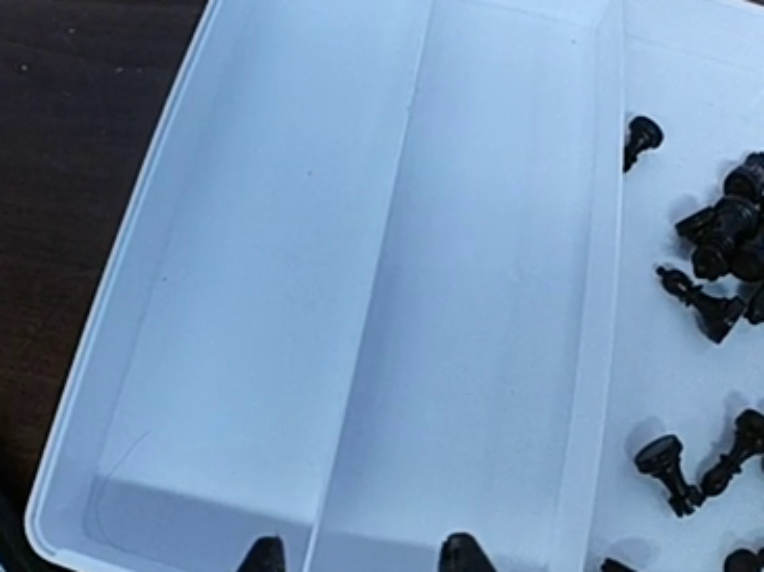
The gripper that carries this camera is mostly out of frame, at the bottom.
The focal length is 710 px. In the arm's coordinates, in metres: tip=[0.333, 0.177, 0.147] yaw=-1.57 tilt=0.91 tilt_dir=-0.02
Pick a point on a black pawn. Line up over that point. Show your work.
Black pawn: pixel (660, 456)
Spot straight below the gripper: (358, 552)
Offset right in the picture ≈ 0.102 m
Offset up in the picture ≈ 0.024 m
Picture right, in the arm's axes = (cos(yaw), sin(yaw)) = (cos(-1.57), sin(-1.57)) = (0.001, -1.000)
Picture up, in the arm's axes = (-sin(yaw), cos(yaw)) = (1.000, 0.001)
Move = offset right × picture right + offset up × picture up = 0.102 × (0.001, -1.000) + 0.024 × (1.000, 0.001) = (0.024, -0.102) m
Target = tip + move = (0.333, 0.177) + (0.024, -0.102) = (0.357, 0.075) m
Length of the move = √(0.024² + (-0.102)²) = 0.105 m
Lined up before the move (within 0.02 m)? 0.105 ≥ 0.02, so no
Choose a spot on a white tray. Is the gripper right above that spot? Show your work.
White tray: pixel (365, 346)
Spot straight below the gripper: (358, 552)
Offset right in the picture ≈ 0.003 m
Offset up in the picture ≈ 0.072 m
Picture right, in the arm's axes = (cos(yaw), sin(yaw)) = (cos(-1.57), sin(-1.57)) = (0.001, -1.000)
Picture up, in the arm's axes = (-sin(yaw), cos(yaw)) = (1.000, 0.001)
Move = offset right × picture right + offset up × picture up = 0.003 × (0.001, -1.000) + 0.072 × (1.000, 0.001) = (0.072, -0.003) m
Target = tip + move = (0.333, 0.177) + (0.072, -0.003) = (0.405, 0.174) m
Length of the move = √(0.072² + (-0.003)²) = 0.072 m
Lined up (within 0.02 m)? 0.072 ≥ 0.02, so no
